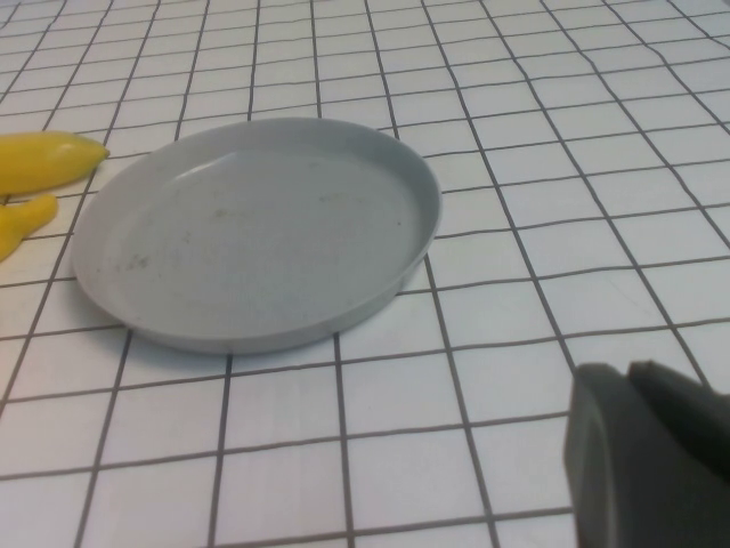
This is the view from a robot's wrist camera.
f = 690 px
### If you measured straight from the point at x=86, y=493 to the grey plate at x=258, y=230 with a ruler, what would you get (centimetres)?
Approximately 16.1 cm.

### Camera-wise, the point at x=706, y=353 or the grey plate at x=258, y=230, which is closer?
The point at x=706, y=353 is closest.

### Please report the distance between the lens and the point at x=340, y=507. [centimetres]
I'd estimate 24.8 cm.

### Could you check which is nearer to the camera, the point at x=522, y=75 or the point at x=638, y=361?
Closer: the point at x=638, y=361

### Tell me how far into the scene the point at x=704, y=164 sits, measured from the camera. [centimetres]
It's roughly 39.3 cm from the lens.

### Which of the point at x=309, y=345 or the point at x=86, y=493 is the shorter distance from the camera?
The point at x=86, y=493 is closest.

